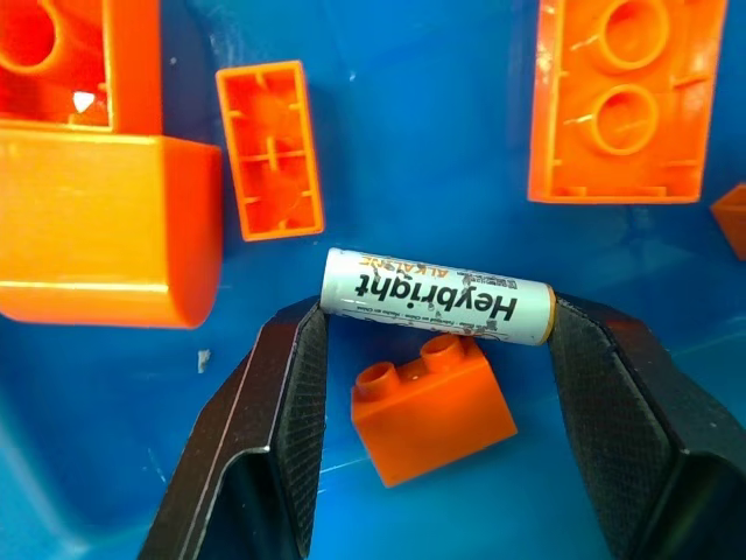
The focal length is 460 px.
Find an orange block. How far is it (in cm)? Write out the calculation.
Location: (426, 413)
Edge pixels: (361, 437), (493, 378)
Apparent span = √((493 − 361)² + (437 − 378)²) = 145 px
Real span ≈ 3.1 cm
Depth = focal length × real span ÷ apparent span = 460 × 3.1 ÷ 145 = 9.8 cm
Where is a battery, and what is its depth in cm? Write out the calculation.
Location: (415, 294)
Edge pixels: (323, 279), (553, 318)
Apparent span = √((553 − 323)² + (318 − 279)²) = 233 px
Real span ≈ 4.6 cm
Depth = focal length × real span ÷ apparent span = 460 × 4.6 ÷ 233 = 9.1 cm
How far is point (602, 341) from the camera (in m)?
0.075
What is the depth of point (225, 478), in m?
0.057
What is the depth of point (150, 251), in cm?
7.5
